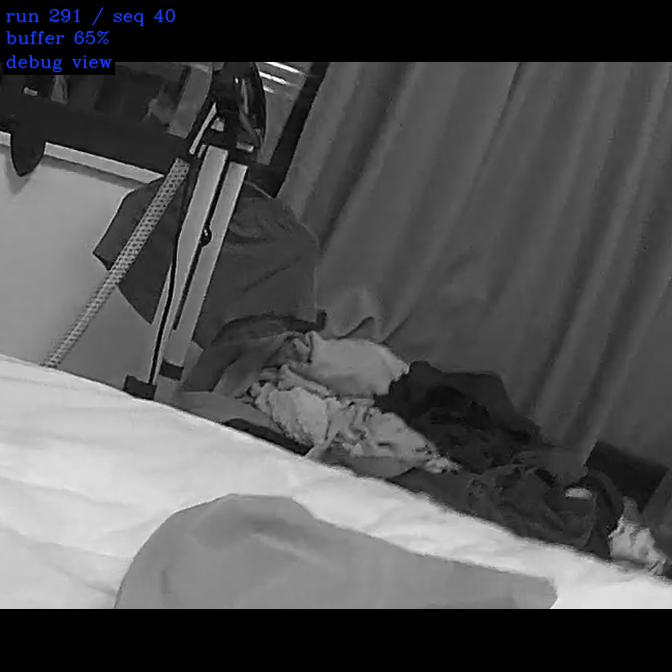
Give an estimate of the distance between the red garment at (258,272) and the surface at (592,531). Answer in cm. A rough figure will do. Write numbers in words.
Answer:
Seventy-seven centimetres.
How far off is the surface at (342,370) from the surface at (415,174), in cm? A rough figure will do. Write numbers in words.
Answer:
Fifty centimetres.
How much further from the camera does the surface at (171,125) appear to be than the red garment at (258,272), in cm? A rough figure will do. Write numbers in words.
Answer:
Thirty-nine centimetres.
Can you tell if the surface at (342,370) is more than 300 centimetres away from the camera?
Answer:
No.
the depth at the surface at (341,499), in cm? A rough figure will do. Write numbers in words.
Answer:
Sixty-eight centimetres.
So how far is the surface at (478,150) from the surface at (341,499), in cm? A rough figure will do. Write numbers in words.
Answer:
One hundred twenty-three centimetres.
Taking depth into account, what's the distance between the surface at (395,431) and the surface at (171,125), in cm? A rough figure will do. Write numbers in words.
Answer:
Ninety-two centimetres.
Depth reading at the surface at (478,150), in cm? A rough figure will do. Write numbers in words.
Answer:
One hundred seventy-one centimetres.
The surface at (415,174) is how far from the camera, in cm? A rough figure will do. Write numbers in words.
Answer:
One hundred seventy-two centimetres.
